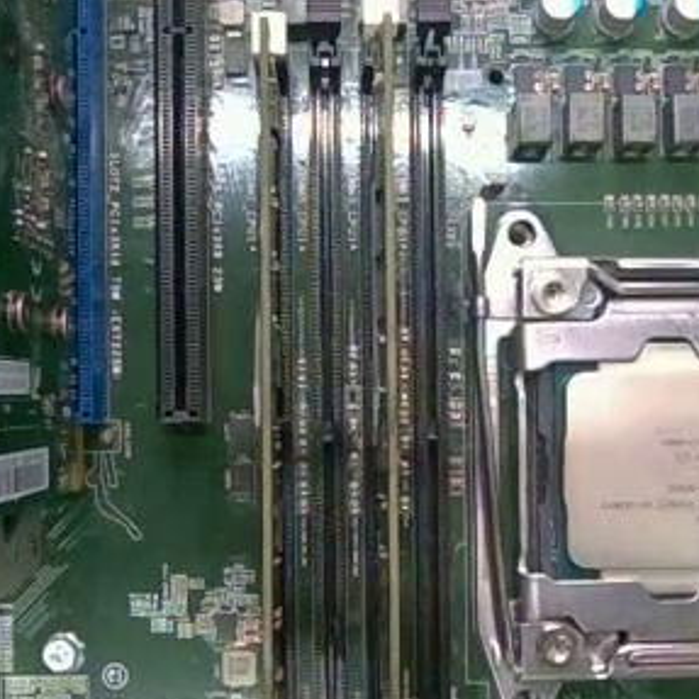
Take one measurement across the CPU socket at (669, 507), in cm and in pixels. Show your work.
Actual size: about 8.3 cm
Endpoints: (669, 259), (669, 675)
Size in the image = 675 - 259 = 416 px
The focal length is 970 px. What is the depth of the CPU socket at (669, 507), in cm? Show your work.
Depth = focal length * actual size / size in the image = 970 * 8.3 / 416 = 19.4 cm
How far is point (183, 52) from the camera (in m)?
0.189
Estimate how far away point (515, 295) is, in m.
0.193
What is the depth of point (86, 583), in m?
0.193
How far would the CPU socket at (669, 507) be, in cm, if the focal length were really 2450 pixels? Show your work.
Depth = focal length * actual size / size in the image = 2450 * 8.3 / 416 = 48.9 cm
